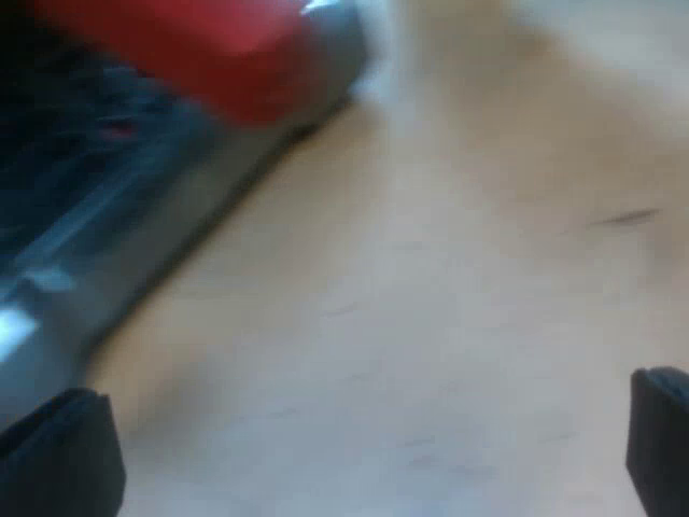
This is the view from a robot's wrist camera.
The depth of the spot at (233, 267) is 29 cm.
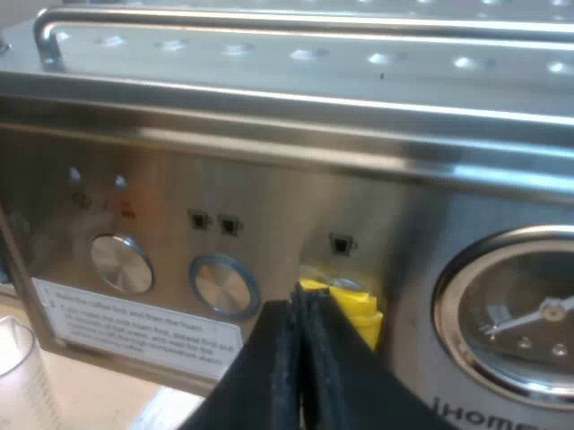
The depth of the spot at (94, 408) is 45 cm.
